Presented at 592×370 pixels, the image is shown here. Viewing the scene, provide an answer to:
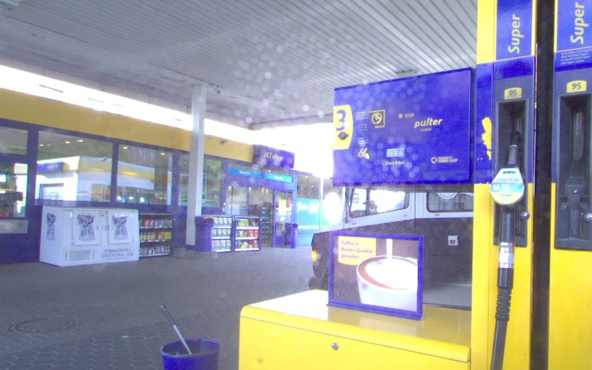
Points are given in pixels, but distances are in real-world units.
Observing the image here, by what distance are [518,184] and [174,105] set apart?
14.8 meters

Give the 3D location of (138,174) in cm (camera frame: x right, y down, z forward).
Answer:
(-593, -34, 1739)

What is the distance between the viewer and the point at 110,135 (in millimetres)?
11440

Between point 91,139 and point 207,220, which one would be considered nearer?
point 91,139

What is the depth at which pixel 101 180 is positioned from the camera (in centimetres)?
1650

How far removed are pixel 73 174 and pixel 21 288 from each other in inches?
349

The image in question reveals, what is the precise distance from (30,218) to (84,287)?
321 cm

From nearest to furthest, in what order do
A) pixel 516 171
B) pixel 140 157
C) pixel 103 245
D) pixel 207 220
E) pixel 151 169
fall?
1. pixel 516 171
2. pixel 103 245
3. pixel 207 220
4. pixel 140 157
5. pixel 151 169

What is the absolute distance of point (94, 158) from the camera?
1620cm

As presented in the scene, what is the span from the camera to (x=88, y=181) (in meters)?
16.1

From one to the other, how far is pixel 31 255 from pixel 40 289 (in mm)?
3082

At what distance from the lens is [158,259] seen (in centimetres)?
1153

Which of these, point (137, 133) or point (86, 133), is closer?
point (86, 133)

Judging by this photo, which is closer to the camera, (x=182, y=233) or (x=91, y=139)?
(x=91, y=139)

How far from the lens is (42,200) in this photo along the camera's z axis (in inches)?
405

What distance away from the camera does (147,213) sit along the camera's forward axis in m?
11.9

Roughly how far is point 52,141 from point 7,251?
12.2 feet

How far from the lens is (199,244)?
1225cm

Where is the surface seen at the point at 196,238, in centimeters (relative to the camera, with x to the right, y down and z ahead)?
(-274, 141, 1252)

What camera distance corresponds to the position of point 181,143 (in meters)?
13.2

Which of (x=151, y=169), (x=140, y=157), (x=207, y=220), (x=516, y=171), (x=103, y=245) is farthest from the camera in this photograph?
(x=151, y=169)

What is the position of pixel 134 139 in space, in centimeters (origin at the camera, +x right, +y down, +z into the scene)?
(-418, -111, 1196)

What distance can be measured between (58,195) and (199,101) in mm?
4221
